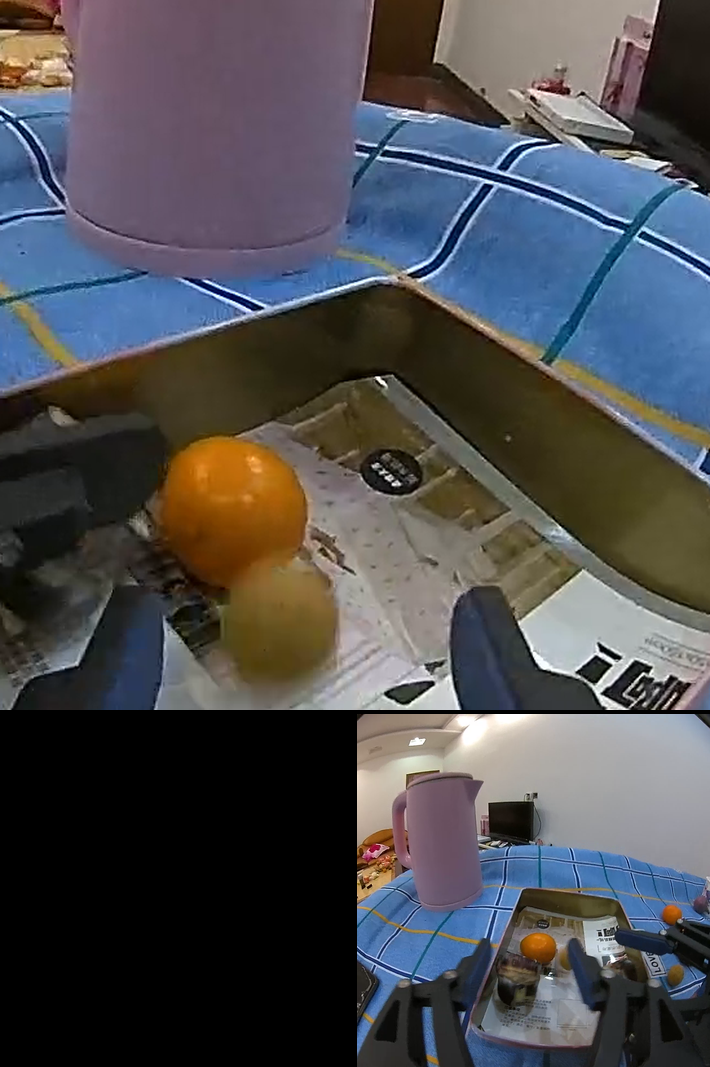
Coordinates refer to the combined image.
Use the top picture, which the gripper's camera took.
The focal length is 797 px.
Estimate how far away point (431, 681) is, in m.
0.177
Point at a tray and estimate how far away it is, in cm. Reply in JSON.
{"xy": [617, 470], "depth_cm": 20.2}
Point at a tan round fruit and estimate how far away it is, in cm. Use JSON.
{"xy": [281, 619], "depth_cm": 16.6}
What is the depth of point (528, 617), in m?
0.196
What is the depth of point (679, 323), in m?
0.293
